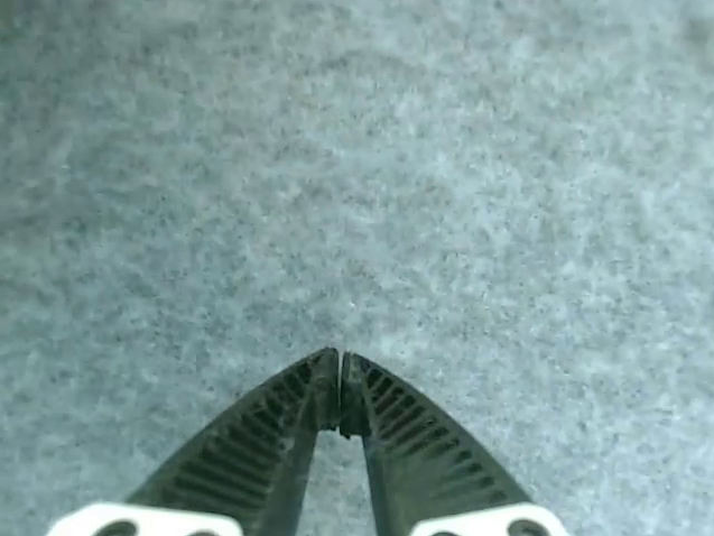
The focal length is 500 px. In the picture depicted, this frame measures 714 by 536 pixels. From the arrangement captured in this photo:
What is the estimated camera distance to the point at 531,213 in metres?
0.143

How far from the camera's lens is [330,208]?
142mm

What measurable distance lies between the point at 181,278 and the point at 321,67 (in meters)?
0.072

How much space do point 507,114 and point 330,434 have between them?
0.338 ft

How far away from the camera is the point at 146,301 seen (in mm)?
137

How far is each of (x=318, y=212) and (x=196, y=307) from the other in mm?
42

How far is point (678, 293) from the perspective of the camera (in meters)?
0.140

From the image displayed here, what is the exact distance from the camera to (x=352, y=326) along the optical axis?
13.7 centimetres

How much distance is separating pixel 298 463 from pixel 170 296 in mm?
64

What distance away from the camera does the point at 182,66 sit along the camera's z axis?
0.486 feet

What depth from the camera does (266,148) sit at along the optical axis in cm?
14.4

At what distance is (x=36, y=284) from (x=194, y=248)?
0.042 meters

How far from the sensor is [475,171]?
0.473 feet

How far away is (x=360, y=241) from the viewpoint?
0.460ft

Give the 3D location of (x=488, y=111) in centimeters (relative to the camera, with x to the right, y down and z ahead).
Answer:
(3.8, -4.6, 14.7)

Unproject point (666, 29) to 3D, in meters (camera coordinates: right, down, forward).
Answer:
(0.095, -0.073, 0.152)

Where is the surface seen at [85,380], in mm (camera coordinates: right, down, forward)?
(-70, 29, 134)

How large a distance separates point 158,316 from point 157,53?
0.076m
